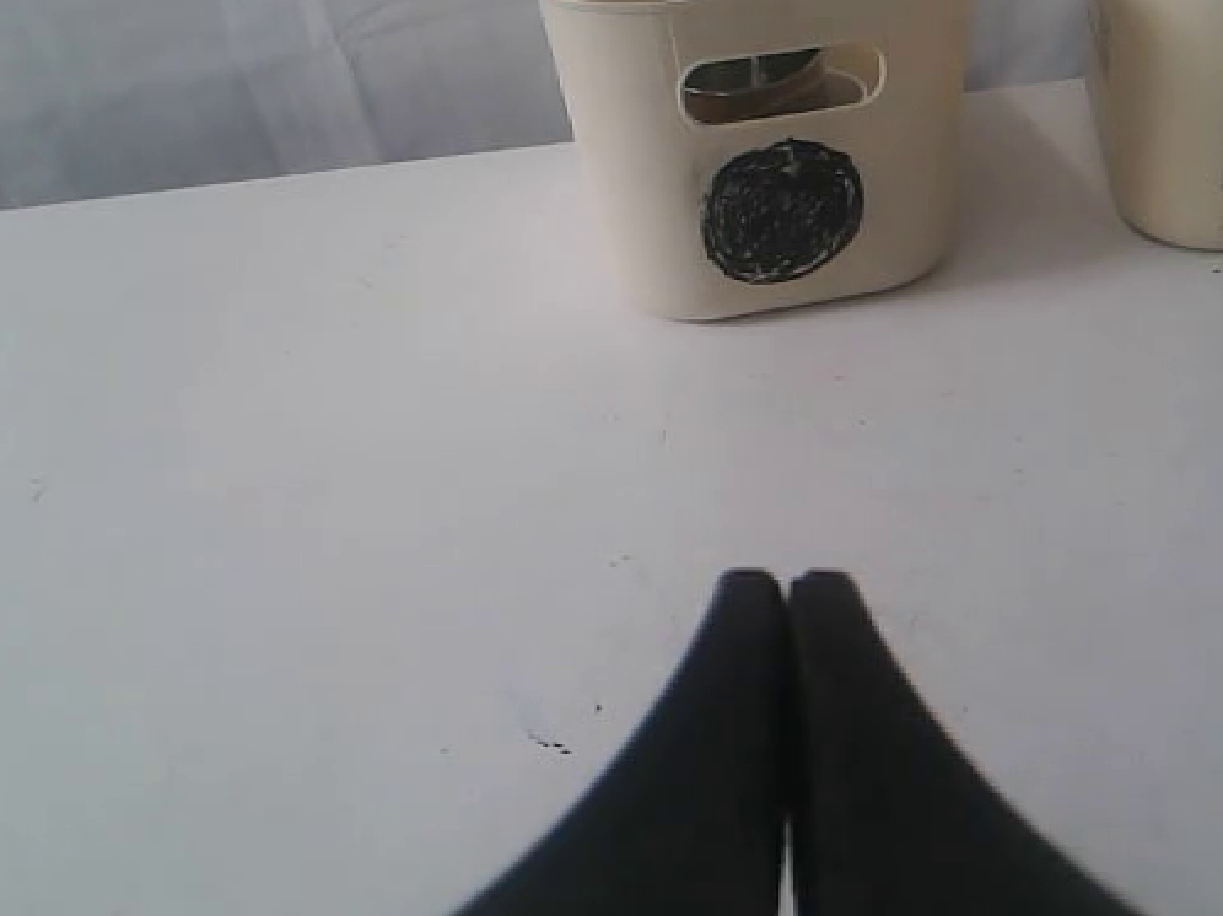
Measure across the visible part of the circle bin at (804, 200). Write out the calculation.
Physical size ~ 15.9 cm
Edge pixels: (567, 110), (964, 54)
Size in pixels = sqrt((964 - 567)**2 + (110 - 54)**2) = 401 px
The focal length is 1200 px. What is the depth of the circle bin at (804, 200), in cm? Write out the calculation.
Distance = focal length * physical size / size in pixels = 1200 * 15.9 / 401 = 47.6 cm
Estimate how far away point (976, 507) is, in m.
0.407
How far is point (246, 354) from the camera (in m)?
0.542
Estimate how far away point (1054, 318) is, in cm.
50.6
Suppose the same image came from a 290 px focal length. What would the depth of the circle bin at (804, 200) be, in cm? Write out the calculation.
Distance = focal length * physical size / size in pixels = 290 * 15.9 / 401 = 11.5 cm
